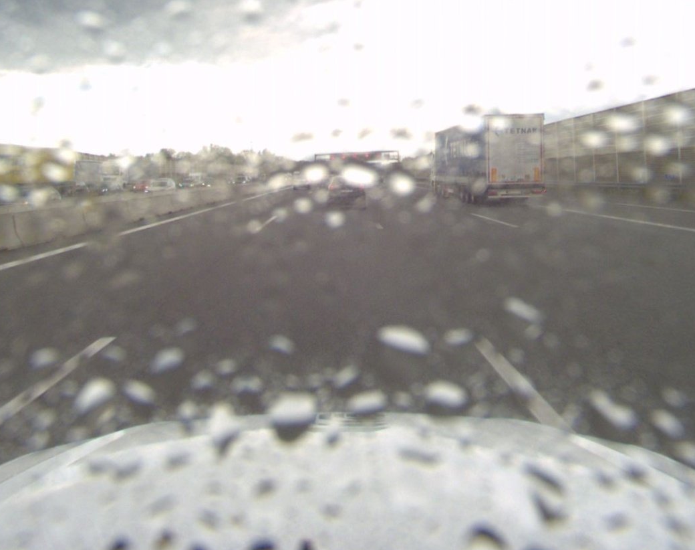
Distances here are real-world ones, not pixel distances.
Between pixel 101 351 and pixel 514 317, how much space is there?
4074 millimetres

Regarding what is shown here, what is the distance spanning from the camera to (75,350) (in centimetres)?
587

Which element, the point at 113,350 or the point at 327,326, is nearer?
the point at 113,350

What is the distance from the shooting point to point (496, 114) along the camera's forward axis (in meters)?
26.6

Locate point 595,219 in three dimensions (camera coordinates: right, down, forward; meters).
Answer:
(7.38, -1.71, 19.75)

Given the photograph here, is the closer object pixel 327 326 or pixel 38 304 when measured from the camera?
pixel 327 326

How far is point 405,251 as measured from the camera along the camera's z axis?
1264cm

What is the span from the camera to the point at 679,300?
763 centimetres

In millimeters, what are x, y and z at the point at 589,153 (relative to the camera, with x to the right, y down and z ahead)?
(18121, -9165, 48885)

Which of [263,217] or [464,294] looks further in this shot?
[263,217]

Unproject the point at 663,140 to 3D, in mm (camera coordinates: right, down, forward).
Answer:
(18351, -7802, 37823)

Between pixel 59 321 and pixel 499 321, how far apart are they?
4649 millimetres

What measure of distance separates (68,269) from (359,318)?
20.9ft

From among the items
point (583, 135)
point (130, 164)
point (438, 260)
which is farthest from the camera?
point (130, 164)

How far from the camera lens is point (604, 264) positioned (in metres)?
10.6

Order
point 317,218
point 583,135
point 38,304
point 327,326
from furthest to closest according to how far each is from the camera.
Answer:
point 583,135 > point 317,218 > point 38,304 > point 327,326

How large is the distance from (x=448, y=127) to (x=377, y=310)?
3091 cm

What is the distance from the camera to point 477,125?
1154 inches

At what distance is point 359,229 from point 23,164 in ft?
109

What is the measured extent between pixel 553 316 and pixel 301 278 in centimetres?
390

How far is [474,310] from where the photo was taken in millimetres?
7331

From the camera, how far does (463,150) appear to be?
108 feet

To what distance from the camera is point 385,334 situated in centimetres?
632
